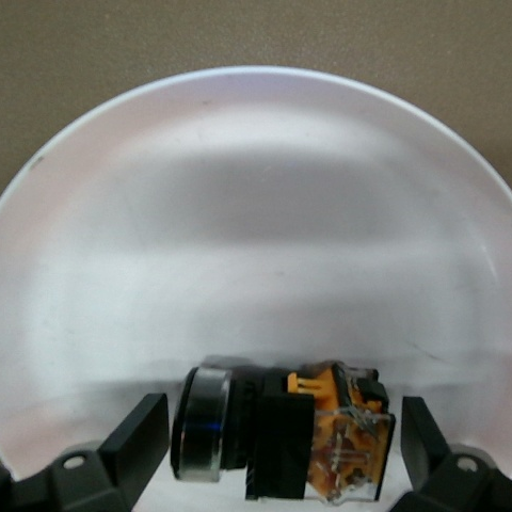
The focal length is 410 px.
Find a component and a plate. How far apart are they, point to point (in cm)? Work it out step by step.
Component: at (309, 429), depth: about 12.6 cm
Plate: at (260, 216), depth: about 13.4 cm
Offset in the image plane: about 6.8 cm
Depth offset = 13.4 - 12.6 = 0.8 cm
Straight-line distance = sqrt(offset in the image plane^2 + depth offset^2) = sqrt(6.8^2 + 0.8^2) = 6.8 cm
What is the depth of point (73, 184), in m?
0.121
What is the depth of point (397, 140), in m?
0.120
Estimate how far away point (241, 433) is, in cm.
12.8
